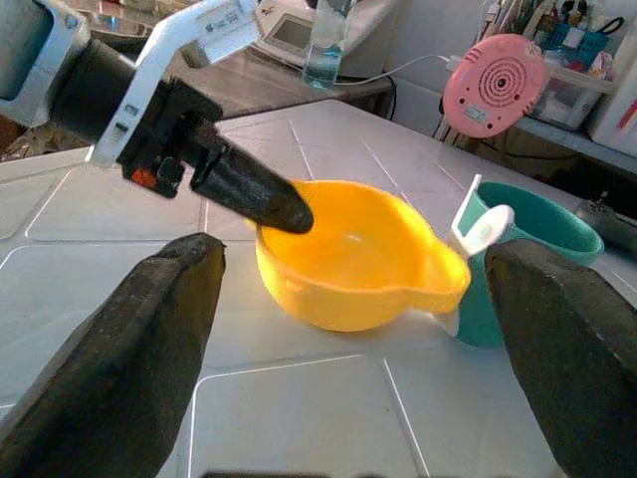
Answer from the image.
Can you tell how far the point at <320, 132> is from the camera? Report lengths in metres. 0.58 meters
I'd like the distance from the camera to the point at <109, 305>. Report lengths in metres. 0.06 meters
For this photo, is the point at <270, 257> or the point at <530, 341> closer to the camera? the point at <530, 341>
